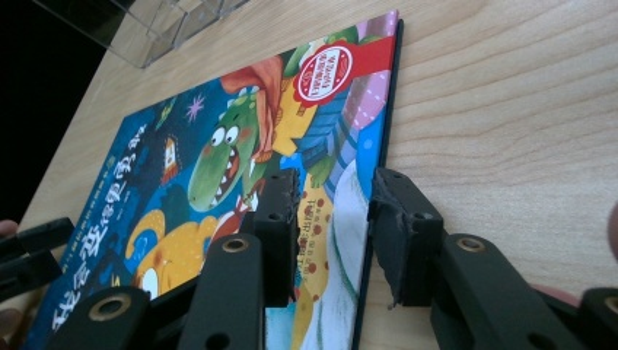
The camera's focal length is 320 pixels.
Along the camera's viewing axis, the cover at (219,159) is 179 millimeters out.
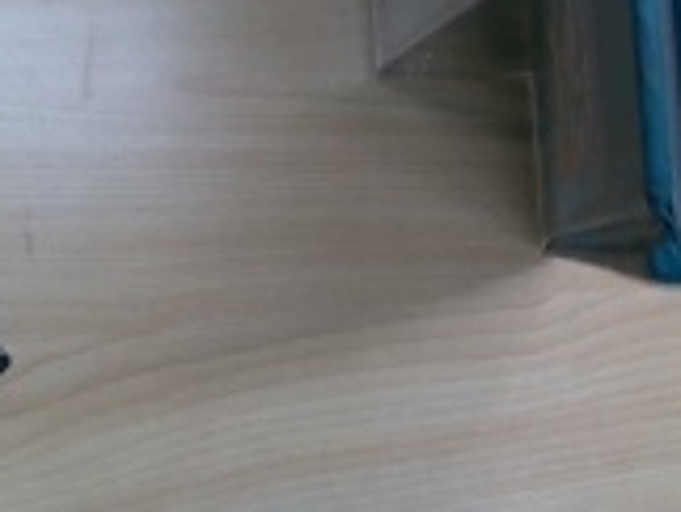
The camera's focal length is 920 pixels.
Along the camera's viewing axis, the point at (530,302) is 384 millimeters out.
